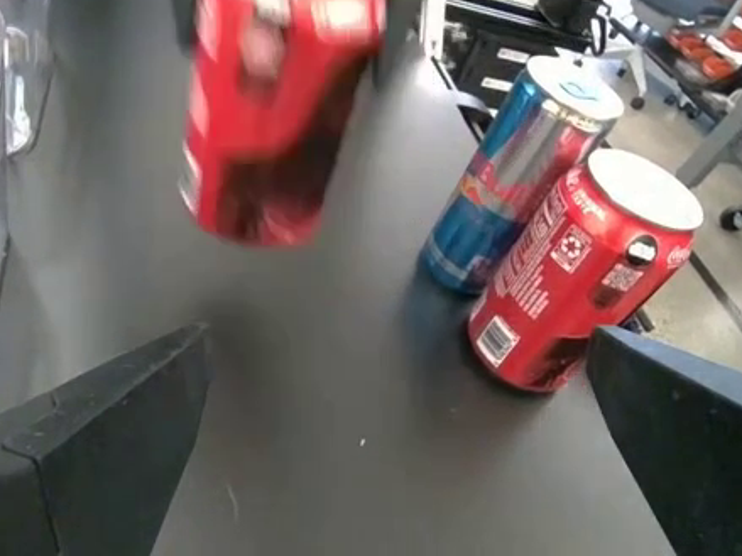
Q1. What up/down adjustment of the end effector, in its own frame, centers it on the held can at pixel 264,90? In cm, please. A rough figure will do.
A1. Go 5 cm up.

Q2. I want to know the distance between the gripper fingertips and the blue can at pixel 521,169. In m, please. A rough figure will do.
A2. I estimate 0.19 m.

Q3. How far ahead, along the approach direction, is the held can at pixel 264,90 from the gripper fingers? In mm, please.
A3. 90 mm.

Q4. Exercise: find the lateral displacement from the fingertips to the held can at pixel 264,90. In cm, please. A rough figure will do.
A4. Best guess: 4 cm left.

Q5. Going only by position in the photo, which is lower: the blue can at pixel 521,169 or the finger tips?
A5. The finger tips are lower in the photo.

